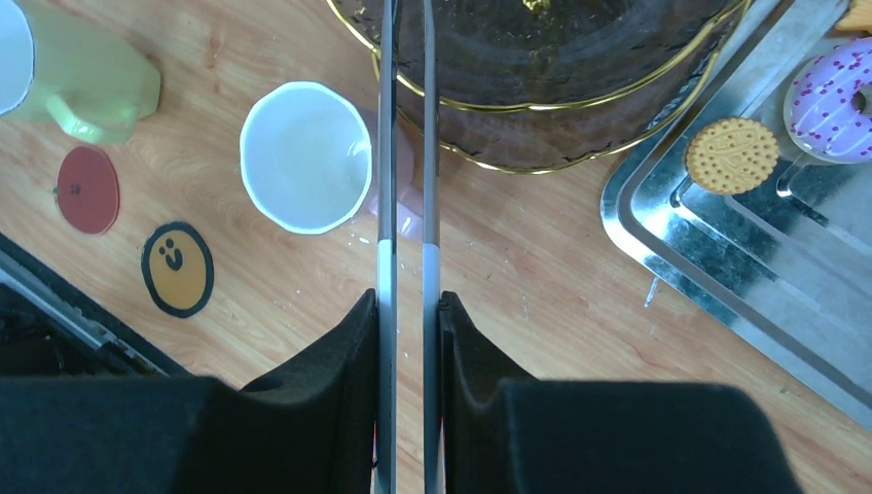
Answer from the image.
**Question:** The gripper won't move. Which way, right or left in this image, does the yellow-green mug have to travel to get in line with it?
**Answer:** Right.

**Question:** In this photo, with respect to the yellow-green mug, does the purple doughnut appear left or right?
**Answer:** Right.

**Question:** After the gripper moves 0.1 metres in its pointing direction, are the fingertips short of the point level with the yellow-green mug? (Y/N)
**Answer:** Y.

